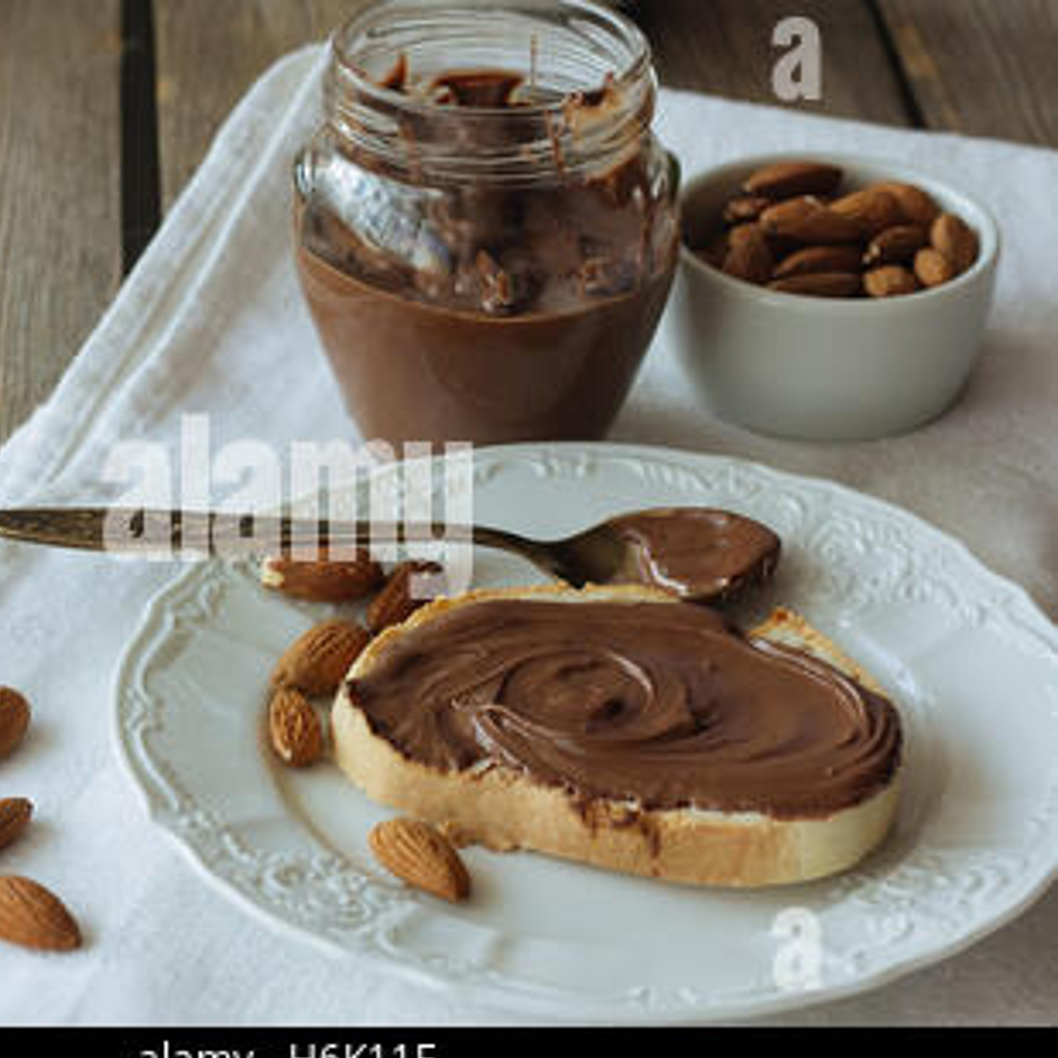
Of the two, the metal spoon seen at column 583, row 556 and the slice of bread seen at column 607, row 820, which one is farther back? the metal spoon
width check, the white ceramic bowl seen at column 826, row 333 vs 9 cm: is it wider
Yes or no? no
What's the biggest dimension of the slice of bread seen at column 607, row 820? 9.7 cm
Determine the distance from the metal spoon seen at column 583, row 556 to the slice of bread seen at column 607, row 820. 9.2 cm
